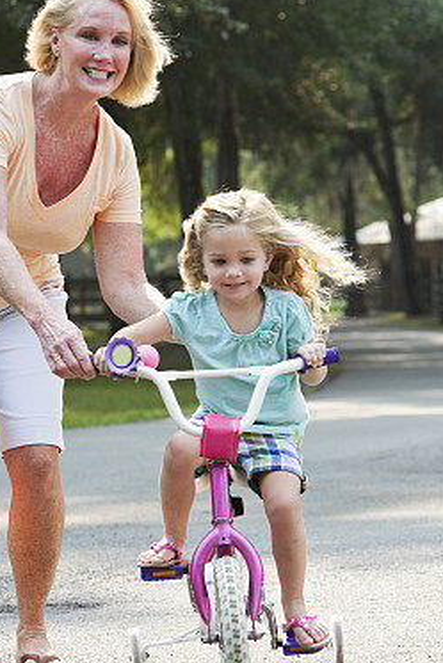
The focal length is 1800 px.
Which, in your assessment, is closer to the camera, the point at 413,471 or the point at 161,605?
the point at 161,605

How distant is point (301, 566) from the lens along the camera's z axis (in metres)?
5.38

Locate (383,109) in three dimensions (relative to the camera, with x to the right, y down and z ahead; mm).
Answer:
(4569, -6278, 50573)

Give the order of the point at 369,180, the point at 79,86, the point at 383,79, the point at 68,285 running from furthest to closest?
the point at 369,180
the point at 68,285
the point at 383,79
the point at 79,86

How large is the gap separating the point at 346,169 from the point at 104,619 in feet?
181

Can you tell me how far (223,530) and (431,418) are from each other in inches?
476

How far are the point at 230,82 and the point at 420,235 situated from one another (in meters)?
48.8

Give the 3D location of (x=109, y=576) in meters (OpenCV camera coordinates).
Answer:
(-0.48, 1.04, 7.67)

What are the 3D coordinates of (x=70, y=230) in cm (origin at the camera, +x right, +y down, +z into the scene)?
(-46, -31, 549)

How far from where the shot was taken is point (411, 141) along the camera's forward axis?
55.6 meters

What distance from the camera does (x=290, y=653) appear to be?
17.7ft

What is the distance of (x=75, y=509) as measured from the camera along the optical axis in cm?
1024

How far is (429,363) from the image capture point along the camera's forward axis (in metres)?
28.8

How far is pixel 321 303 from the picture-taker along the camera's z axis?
226 inches

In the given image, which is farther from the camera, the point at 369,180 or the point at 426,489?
the point at 369,180

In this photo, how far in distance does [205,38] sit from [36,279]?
22628 millimetres

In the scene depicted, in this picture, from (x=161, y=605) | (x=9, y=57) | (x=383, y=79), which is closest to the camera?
(x=161, y=605)

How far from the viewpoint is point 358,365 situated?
97.6 feet

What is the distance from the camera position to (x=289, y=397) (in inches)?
213

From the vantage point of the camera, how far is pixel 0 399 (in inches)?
214

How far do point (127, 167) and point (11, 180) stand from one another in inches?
17.3

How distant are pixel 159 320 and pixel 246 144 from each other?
32.4 m

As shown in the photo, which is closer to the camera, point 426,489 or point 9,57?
point 426,489
